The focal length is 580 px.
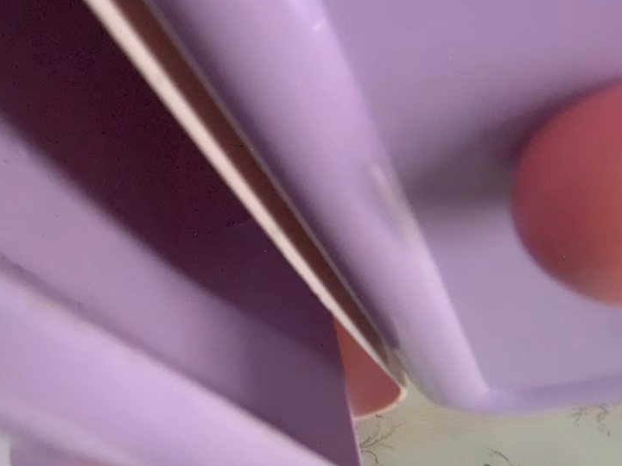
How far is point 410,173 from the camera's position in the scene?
0.078 metres

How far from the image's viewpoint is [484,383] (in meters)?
0.137

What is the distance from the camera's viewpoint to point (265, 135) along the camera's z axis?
6.4 cm

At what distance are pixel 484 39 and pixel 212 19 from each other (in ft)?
0.087

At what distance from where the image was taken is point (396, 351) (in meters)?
0.122

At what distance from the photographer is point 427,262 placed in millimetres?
96

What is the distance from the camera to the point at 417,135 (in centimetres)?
7.2

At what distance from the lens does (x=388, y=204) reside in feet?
0.266

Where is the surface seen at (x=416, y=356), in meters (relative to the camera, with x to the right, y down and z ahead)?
(0.018, 0.022, 0.120)

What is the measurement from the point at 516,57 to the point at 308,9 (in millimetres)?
22

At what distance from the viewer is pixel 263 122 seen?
0.062 m

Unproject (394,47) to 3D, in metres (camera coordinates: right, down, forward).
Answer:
(0.007, -0.017, 0.062)

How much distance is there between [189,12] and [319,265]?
0.049 meters

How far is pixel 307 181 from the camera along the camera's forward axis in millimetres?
71

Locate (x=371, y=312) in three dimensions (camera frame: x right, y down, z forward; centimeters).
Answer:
(0.9, 1.3, 10.7)
